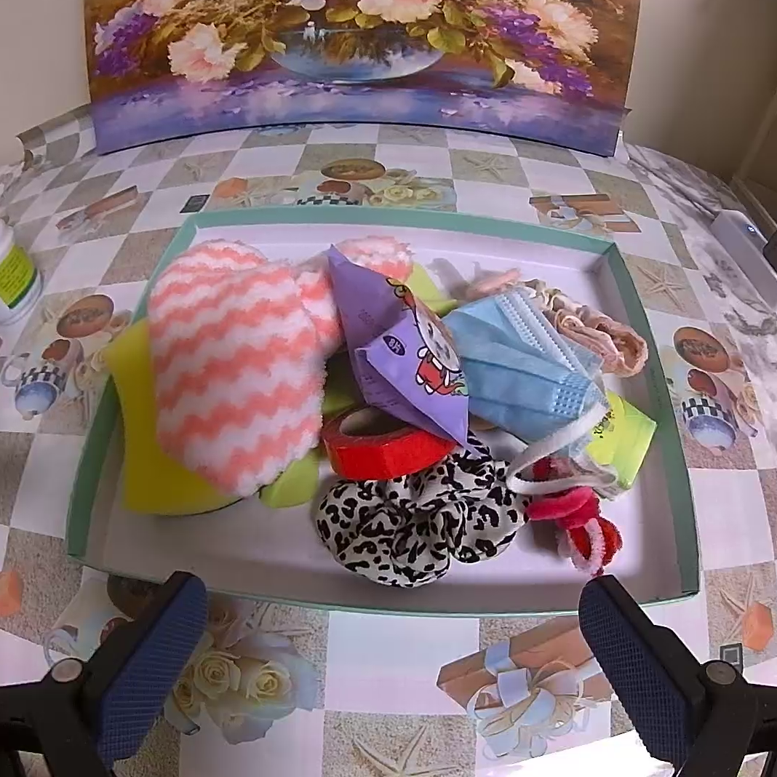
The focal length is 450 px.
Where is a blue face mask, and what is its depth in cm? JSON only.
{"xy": [527, 361], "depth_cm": 16.8}
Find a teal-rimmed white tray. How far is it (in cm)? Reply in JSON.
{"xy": [666, 398], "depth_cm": 20.4}
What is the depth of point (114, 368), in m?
0.183
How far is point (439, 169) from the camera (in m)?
0.325
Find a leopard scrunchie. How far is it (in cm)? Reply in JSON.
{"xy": [418, 522], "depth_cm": 17.8}
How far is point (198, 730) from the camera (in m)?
0.157
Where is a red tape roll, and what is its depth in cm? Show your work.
Position in the image: (382, 449)
Edges: (323, 443), (455, 443)
Size in the image = 455 - 323 = 132 px
Real size ≈ 5.3 cm
Depth = focal length · real size / size in the image = 450 · 5.3 / 132 = 18.1 cm
